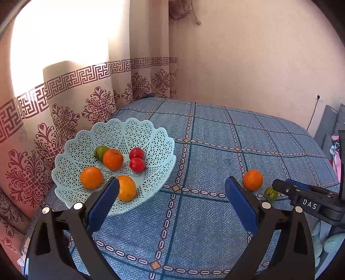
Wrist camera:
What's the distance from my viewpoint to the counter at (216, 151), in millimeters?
288 mm.

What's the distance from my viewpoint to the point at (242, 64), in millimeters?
844 mm.

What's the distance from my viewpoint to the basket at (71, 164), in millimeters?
198 mm.

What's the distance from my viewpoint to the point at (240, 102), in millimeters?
1030 mm.

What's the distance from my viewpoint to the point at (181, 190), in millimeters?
207 mm.

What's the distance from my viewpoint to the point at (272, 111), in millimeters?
962 mm.

